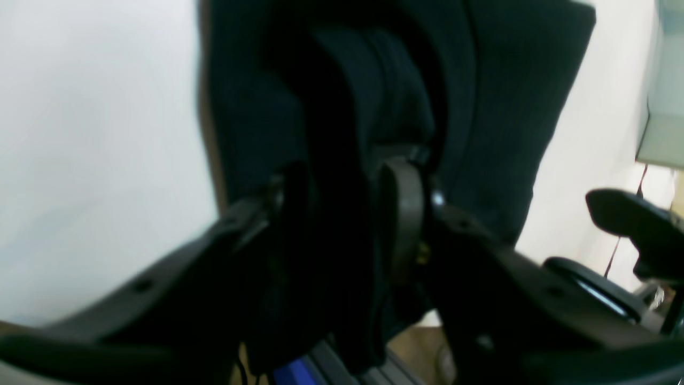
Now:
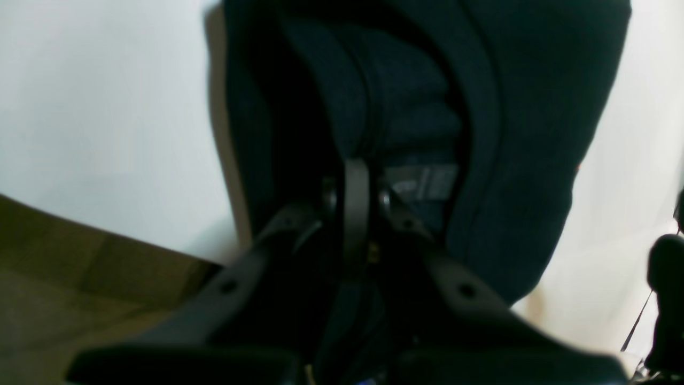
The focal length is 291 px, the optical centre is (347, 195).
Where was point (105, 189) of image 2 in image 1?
out of view
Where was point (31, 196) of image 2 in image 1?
out of view
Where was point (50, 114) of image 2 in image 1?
out of view
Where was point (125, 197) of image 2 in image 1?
out of view
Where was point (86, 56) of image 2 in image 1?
out of view
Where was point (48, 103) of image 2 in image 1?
out of view
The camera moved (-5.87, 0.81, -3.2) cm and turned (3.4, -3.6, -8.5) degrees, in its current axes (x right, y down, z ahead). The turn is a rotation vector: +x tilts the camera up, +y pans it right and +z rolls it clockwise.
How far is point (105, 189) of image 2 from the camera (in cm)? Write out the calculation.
Same point in image 1: out of view, so can't triangulate
Depth ≈ 12.6 cm
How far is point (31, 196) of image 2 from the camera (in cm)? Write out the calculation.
Same point in image 1: out of view, so can't triangulate
Depth ≈ 11.6 cm
